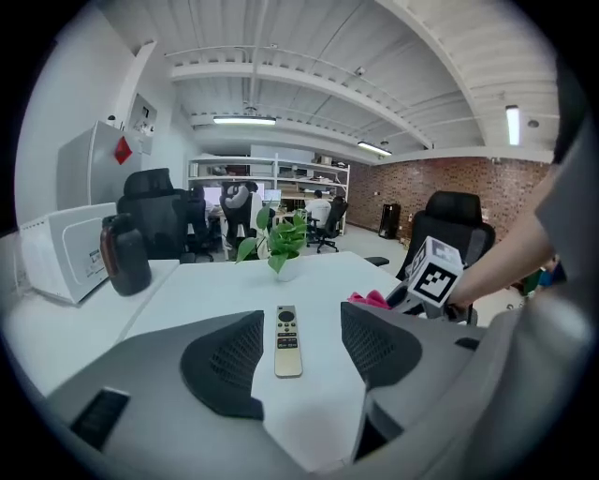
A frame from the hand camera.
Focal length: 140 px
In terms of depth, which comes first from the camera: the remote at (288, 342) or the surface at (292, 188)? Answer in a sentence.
For the remote at (288, 342) versus the surface at (292, 188), closer to the camera is the remote at (288, 342).
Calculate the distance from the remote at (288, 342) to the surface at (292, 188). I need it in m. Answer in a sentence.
The actual distance between the remote at (288, 342) and the surface at (292, 188) is close to 3.19 m.
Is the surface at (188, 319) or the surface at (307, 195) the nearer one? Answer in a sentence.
Checking the surface at (188, 319) against the surface at (307, 195), the one with less depth is the surface at (188, 319).
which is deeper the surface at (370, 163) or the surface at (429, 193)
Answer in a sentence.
Of the surface at (370, 163) and the surface at (429, 193), the more distant from the viewpoint is the surface at (370, 163).
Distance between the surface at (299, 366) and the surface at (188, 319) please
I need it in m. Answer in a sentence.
Between the surface at (299, 366) and the surface at (188, 319), the distance is 0.26 m.
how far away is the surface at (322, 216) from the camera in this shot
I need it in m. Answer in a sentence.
The z-distance from the camera to the surface at (322, 216) is 2.65 m.
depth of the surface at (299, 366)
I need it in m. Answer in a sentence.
The surface at (299, 366) is at a depth of 0.19 m.
